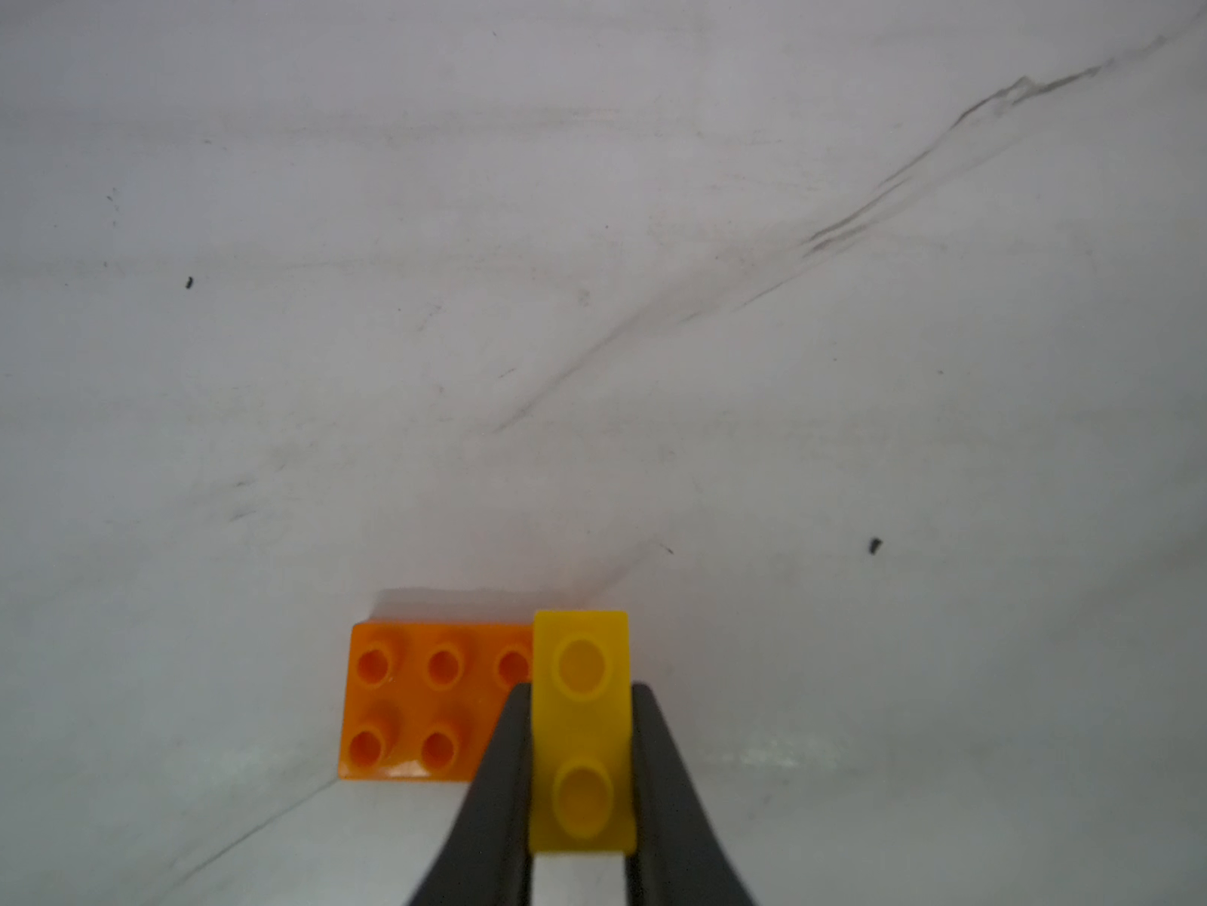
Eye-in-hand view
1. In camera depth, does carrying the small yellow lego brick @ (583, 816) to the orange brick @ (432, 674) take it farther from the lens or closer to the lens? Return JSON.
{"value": "farther"}
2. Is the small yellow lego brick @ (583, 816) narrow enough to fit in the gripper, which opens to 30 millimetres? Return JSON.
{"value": true}
